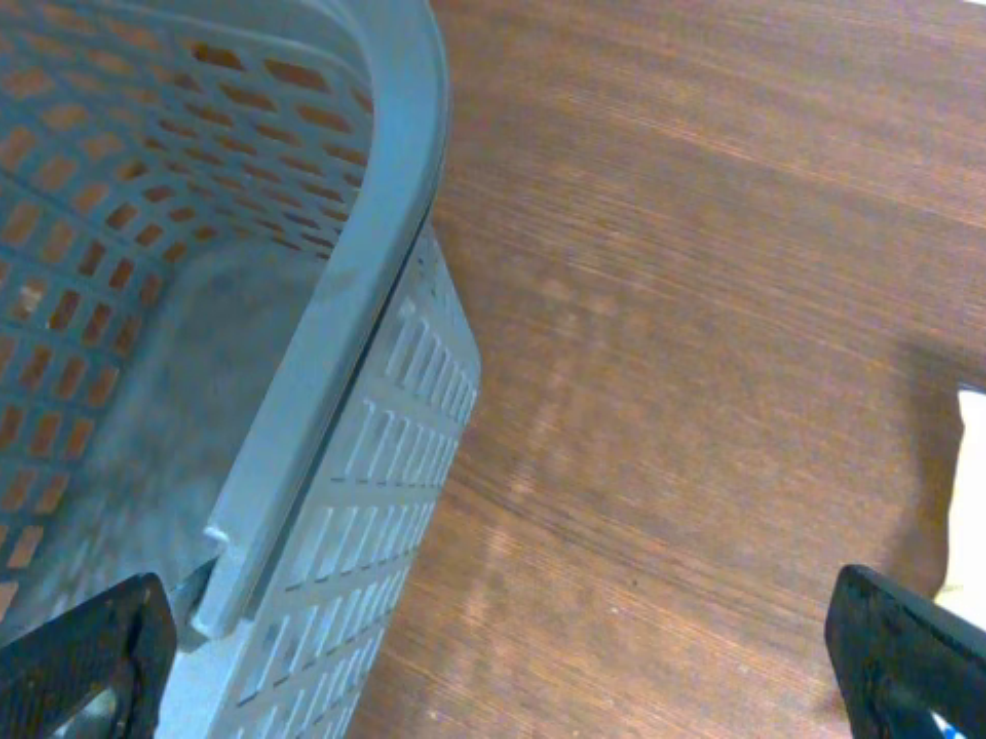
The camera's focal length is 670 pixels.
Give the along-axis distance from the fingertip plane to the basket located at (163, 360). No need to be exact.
33cm
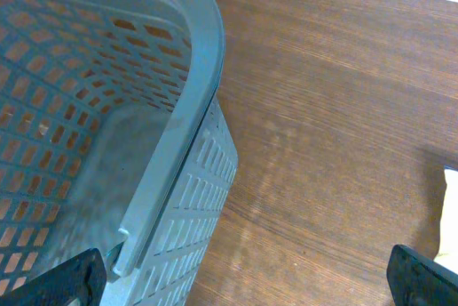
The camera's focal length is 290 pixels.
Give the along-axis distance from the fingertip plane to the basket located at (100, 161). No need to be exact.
32cm
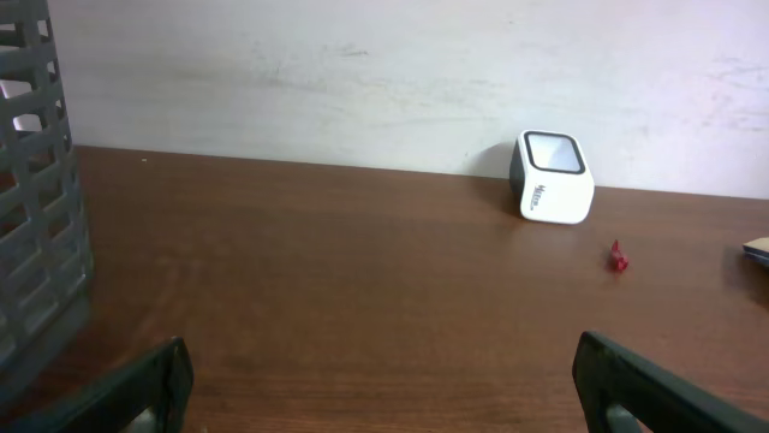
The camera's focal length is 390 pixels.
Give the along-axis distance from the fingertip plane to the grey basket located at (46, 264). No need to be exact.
14cm
